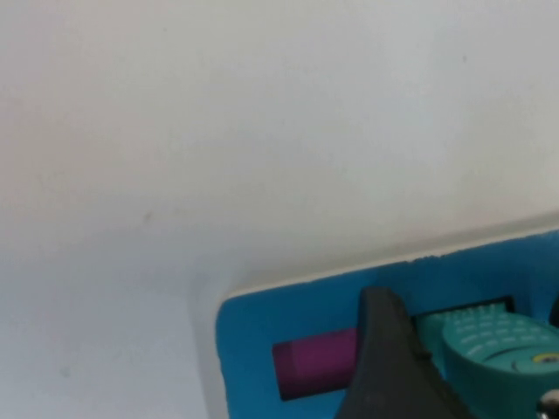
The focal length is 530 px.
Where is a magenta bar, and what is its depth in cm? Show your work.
Location: (316, 365)
Edge pixels: (312, 335), (324, 392)
Size in the image = sqrt((324 - 312)**2 + (392 - 335)**2) = 58 px
Physical size ~ 1.4 cm
Distance from the camera = focal length * physical size / size in the image = 530 * 1.4 / 58 = 12.8 cm
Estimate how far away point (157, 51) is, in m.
0.126
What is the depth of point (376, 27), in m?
0.129
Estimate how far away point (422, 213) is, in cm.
13.4
